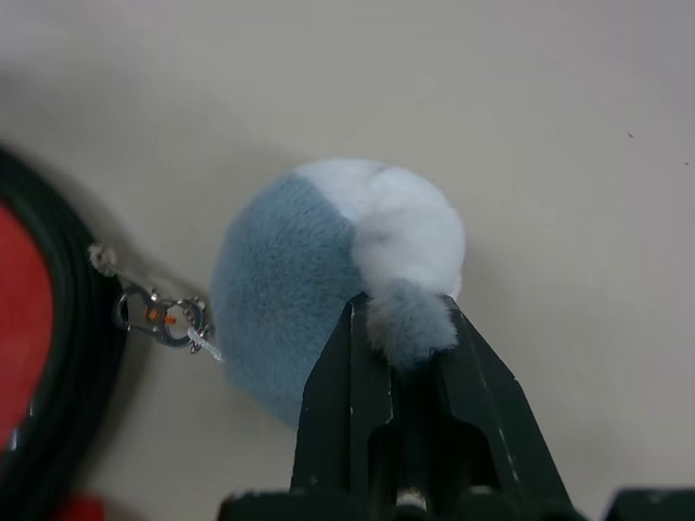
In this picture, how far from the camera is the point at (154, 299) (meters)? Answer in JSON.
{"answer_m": 0.149}
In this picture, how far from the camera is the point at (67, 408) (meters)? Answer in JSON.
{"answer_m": 0.127}
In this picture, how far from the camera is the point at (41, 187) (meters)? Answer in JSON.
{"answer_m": 0.158}
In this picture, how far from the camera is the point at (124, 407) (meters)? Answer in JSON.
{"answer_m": 0.138}
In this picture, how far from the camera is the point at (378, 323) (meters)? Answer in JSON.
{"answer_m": 0.072}
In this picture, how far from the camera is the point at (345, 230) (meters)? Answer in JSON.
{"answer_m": 0.101}
